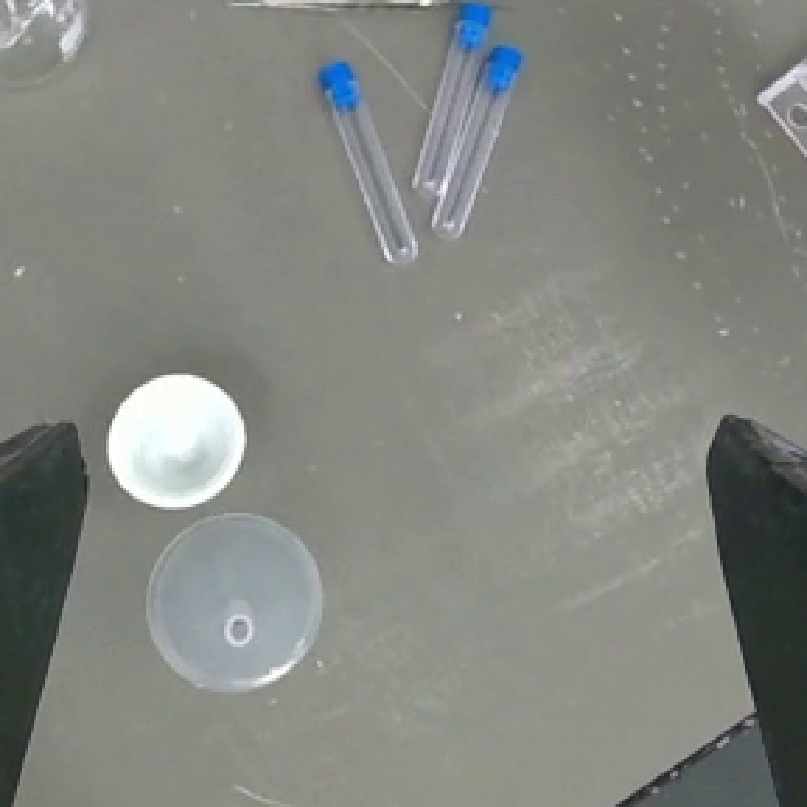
What's the minimum gripper opening that fits around the small white round cup near (180, 430), in cm? Number only.
Answer: 4.6
Along the viewing direction, how far away is the small white round cup near (180, 430), in cm? Number only.
Answer: 38.3
